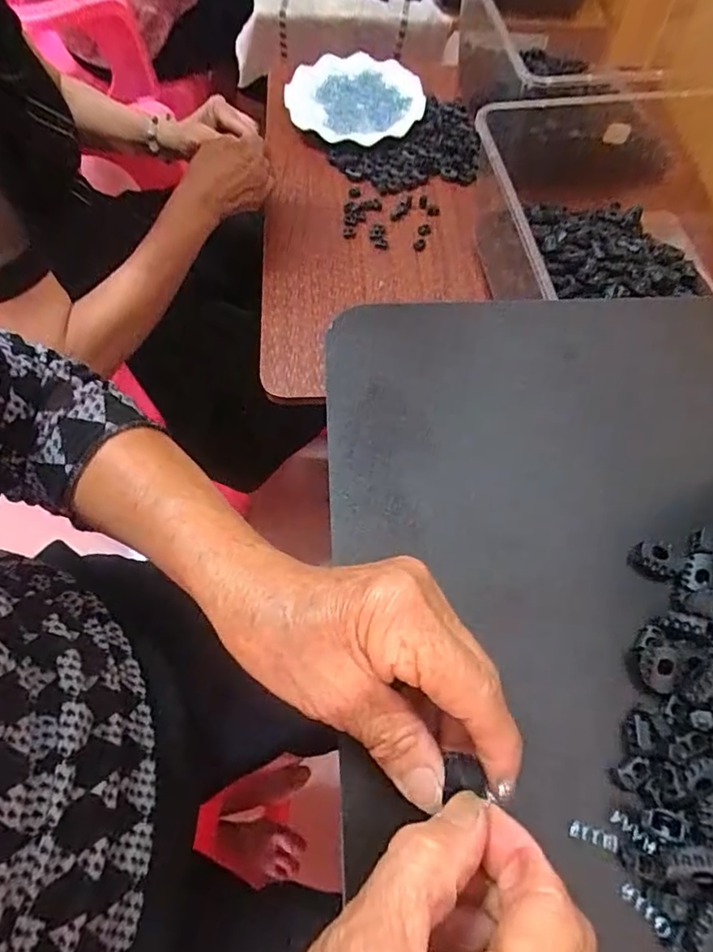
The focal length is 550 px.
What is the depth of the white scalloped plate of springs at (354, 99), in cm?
75.7
